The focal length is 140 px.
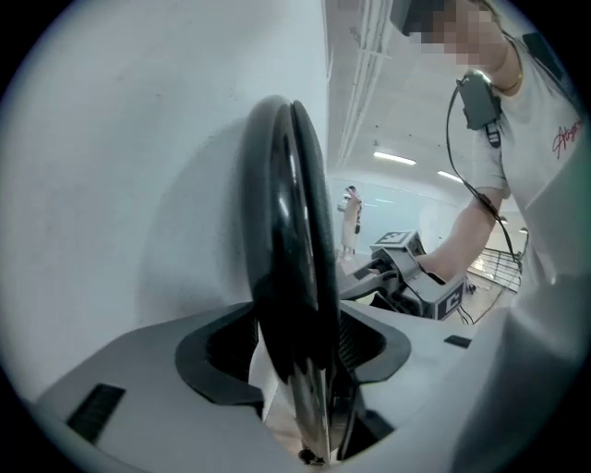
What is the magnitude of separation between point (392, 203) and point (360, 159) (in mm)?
1689

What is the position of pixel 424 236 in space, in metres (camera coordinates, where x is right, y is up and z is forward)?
(4.143, -0.007, 3.509)

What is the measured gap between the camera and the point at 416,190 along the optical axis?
3.518 m

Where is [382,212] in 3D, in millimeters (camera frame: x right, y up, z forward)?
(2665, 694, 3781)

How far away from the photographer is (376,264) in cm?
21.3

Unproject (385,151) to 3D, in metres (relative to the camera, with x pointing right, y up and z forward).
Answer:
(2.650, 2.477, 3.272)

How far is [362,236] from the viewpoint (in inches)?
154.92

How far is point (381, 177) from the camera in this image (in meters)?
3.706

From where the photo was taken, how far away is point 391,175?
11.948 feet

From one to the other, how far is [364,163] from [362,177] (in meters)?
0.488

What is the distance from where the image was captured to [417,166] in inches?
132.84

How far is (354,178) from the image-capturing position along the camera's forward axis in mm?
3868

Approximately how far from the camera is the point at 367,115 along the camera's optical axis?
238.5 cm

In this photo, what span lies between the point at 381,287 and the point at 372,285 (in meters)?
0.016

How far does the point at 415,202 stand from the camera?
11.668ft
